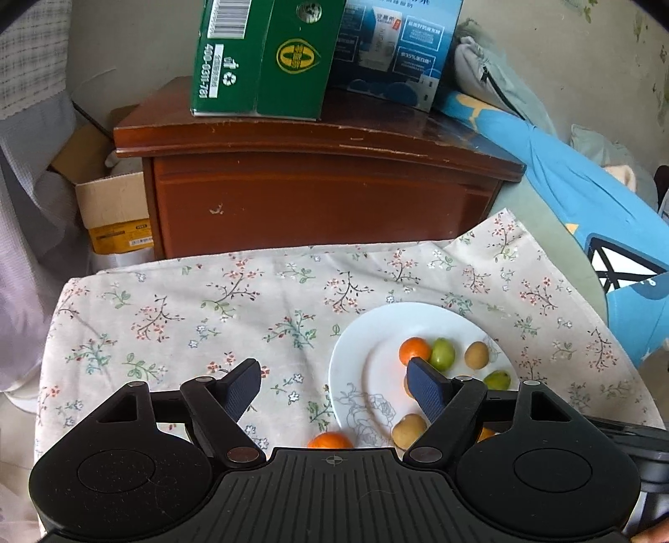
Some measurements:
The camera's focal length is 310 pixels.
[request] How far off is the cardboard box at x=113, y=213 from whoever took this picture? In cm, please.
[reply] Maybe 36.3 cm.
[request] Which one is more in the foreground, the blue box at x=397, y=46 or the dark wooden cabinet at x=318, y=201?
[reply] The dark wooden cabinet, it seems.
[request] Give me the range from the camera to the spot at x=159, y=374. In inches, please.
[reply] I'd estimate 9.3 in.
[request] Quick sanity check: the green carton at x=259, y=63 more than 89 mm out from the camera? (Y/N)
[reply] Y
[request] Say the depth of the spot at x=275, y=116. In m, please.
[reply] About 0.240 m.
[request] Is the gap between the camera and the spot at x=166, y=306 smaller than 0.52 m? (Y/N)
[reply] Y
